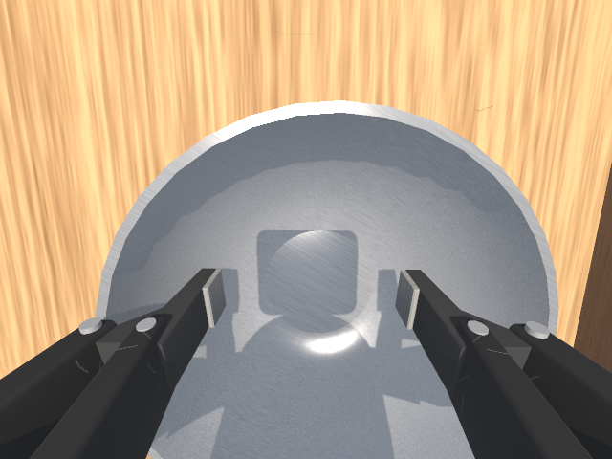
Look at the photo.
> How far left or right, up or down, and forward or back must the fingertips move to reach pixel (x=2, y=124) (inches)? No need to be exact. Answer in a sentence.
I'd say 6 in left, 3 in up and 1 in forward.
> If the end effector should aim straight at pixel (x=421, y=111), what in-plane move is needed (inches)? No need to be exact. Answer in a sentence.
The move is 2 in right and 3 in up.
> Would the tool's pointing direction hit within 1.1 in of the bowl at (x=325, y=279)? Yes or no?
Yes.
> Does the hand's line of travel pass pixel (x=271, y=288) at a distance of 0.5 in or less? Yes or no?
No.
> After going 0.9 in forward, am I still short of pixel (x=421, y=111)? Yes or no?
Yes.
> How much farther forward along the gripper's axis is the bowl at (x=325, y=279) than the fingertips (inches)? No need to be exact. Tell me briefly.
1 in or so.
